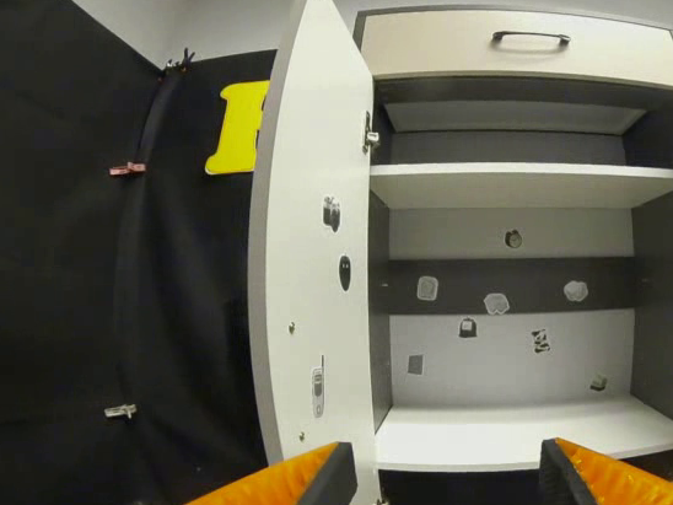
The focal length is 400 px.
* **the surface at column 367, row 413 camera distance:** 46.6 centimetres
* **Euclidean the shoe cabinet at pixel column 520, row 42–the surface at column 534, row 135:** 28.9 centimetres
* **which farther the surface at column 548, row 30 vs the surface at column 144, row 109:** the surface at column 144, row 109
* **the shoe cabinet at pixel column 520, row 42 or the surface at column 168, row 383 farther away:** the surface at column 168, row 383
* **the surface at column 521, row 350 range from camera:** 67.2 centimetres
* **deeper object, the surface at column 534, row 135 vs the surface at column 472, row 498:** the surface at column 534, row 135
* **measured distance the surface at column 168, row 383 to the surface at column 367, row 413:** 71.6 centimetres
